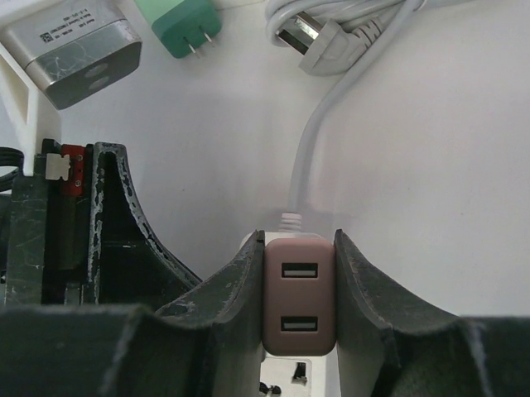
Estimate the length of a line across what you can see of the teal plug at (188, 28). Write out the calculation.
Actual size ≈ 4.5 cm
Edge pixels: (151, 28), (220, 28)
Size in the image = 220 - 151 = 69 px
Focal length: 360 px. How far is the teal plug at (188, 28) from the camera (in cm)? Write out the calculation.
Depth = focal length * actual size / size in the image = 360 * 4.5 / 69 = 23.5 cm
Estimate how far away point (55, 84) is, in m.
0.129
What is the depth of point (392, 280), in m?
0.095
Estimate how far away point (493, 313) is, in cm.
19.9
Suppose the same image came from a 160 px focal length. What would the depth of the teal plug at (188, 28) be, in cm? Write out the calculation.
Depth = focal length * actual size / size in the image = 160 * 4.5 / 69 = 10.4 cm
